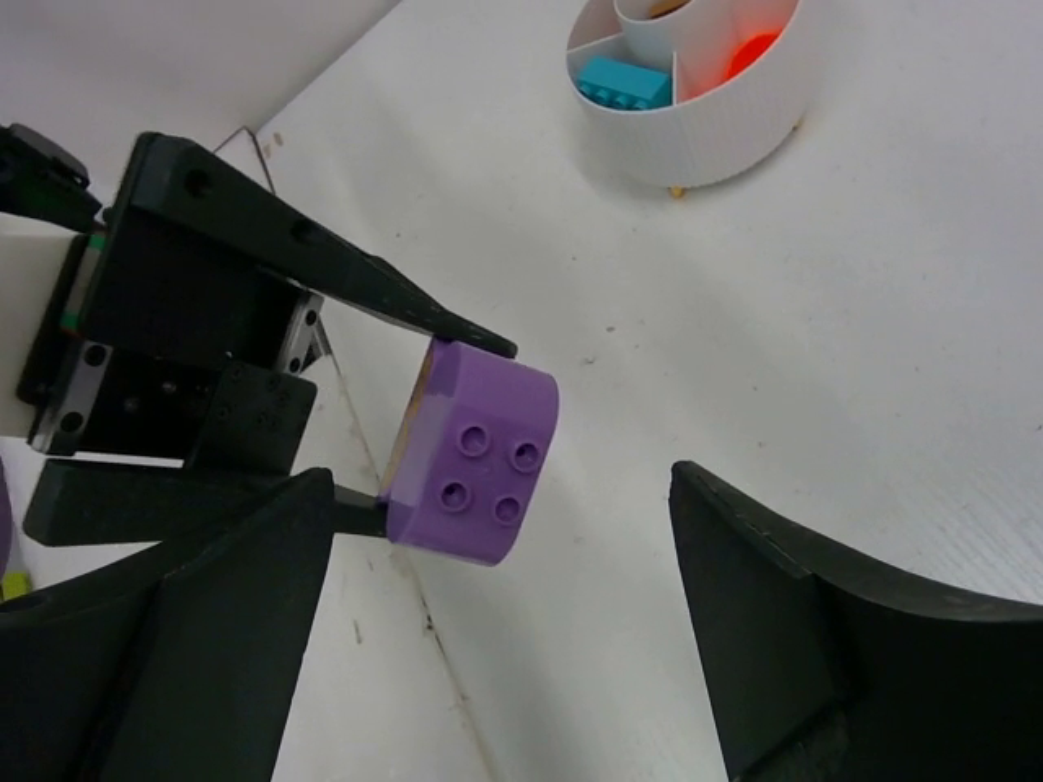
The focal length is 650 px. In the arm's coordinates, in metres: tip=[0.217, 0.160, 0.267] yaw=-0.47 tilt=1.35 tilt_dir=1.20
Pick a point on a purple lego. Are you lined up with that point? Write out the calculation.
Purple lego: pixel (479, 419)
Spot straight below the gripper: (711, 608)
Gap right in the image ≈ -0.014 m
Gap up in the image ≈ 0.024 m
Image right, in the arm's axes = (cos(yaw), sin(yaw)) = (cos(-0.47), sin(-0.47)) = (0.892, -0.453)
Image up, in the arm's axes = (-sin(yaw), cos(yaw)) = (0.453, 0.892)
Move = gap right * image right + gap up * image up = -0.014 * (0.892, -0.453) + 0.024 * (0.453, 0.892) = (-0.002, 0.028) m
New position = tip + move = (0.217, 0.160) + (-0.002, 0.028) = (0.215, 0.188) m
Length of the move = sqrt((-0.002)^2 + 0.028^2) = 0.028 m
Lined up (within 0.02 m)? 0.028 >= 0.02, so no
